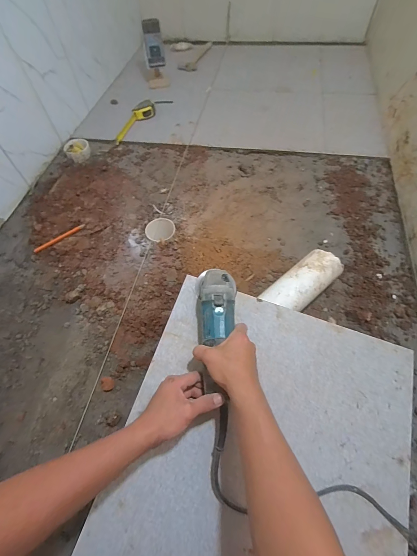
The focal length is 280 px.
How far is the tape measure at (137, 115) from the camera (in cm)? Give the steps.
Edges: (115, 139), (155, 107)
Actual span across the line of sight ≈ 21.0 cm
Span in pixels = √((155 − 115)² + (139 − 107)²) = 51 px
Depth = focal length × actual span / span in pixels = 280 × 21.0 / 51 = 115.3 cm
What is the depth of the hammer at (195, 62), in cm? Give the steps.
Edges: (178, 69), (212, 43)
Actual span across the line of sight ≈ 23.1 cm
Span in pixels = √((212 − 178)² + (69 − 43)²) = 43 px
Depth = focal length × actual span / span in pixels = 280 × 23.1 / 43 = 150.4 cm
